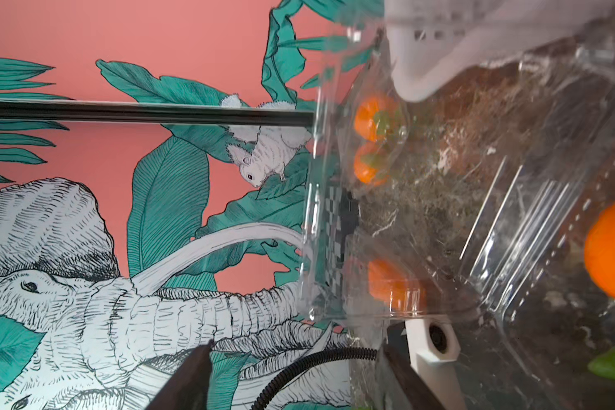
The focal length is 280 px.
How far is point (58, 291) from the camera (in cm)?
63.9
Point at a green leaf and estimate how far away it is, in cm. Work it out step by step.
Location: (172, 173)
Opposite edges: (161, 259), (176, 137)
Size in pixels = sqrt((176 - 161)^2 + (259 - 137)^2) = 123 px
Real size ≈ 29.6 cm
Distance = focal length * real size / size in pixels = 280 * 29.6 / 123 = 67.4 cm
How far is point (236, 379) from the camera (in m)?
0.65
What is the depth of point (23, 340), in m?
0.61
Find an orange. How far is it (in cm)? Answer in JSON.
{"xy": [364, 166], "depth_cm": 40.0}
